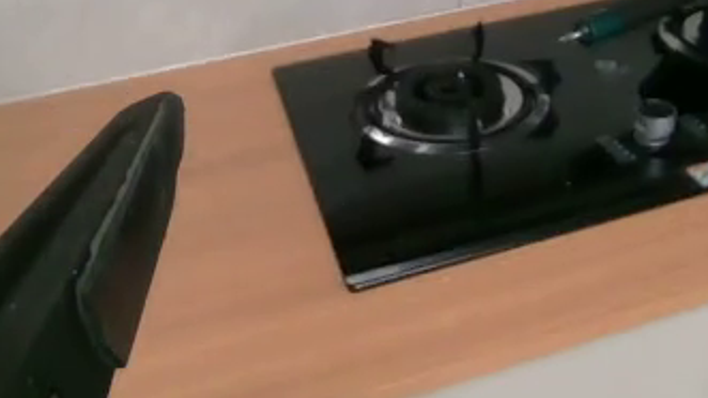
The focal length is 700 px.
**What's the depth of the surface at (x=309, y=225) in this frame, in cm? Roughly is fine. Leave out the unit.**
62

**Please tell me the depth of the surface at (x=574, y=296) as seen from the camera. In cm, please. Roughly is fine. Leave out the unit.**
53

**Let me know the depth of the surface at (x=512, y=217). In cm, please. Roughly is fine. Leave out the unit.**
60

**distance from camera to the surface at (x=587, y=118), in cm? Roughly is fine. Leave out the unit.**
69

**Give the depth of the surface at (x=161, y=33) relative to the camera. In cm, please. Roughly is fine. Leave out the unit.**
88

